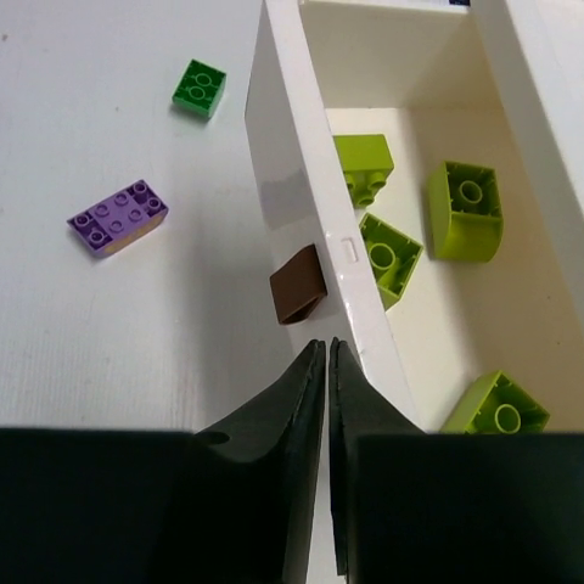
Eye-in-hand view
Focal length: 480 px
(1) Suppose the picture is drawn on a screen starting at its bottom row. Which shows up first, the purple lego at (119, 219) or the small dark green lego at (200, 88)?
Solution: the purple lego
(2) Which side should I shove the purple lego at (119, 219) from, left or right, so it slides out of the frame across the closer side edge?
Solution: right
